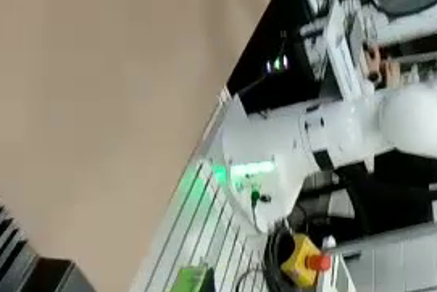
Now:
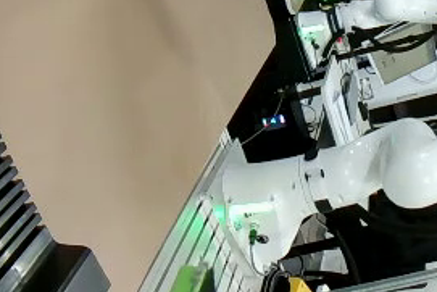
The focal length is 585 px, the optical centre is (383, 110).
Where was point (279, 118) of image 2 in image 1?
[283, 60]
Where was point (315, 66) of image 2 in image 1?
[316, 10]
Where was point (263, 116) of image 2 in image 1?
[266, 60]
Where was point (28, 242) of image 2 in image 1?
[8, 264]
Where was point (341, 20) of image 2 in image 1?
out of view
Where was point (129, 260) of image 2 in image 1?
[121, 255]
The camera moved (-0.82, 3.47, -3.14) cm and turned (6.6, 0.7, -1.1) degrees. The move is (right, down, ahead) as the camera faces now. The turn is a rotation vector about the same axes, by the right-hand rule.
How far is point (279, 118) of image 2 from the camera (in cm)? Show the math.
Match in image 1: (283, 60)
Lens distortion: small
With the camera's turn undone = (283, 60) rotated by (-6.6, -0.7, 1.1) degrees = (276, 125)
Disparity in y = 125 - 118 = 7 px, too small to triangulate
Depth ≈ 294.2 cm
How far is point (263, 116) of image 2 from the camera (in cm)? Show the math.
Match in image 1: (266, 60)
Lens distortion: small
With the camera's turn undone = (266, 60) rotated by (-6.6, -0.7, 1.1) degrees = (259, 125)
Disparity in y = 125 - 116 = 9 px, too small to triangulate
Depth ≈ 282.4 cm
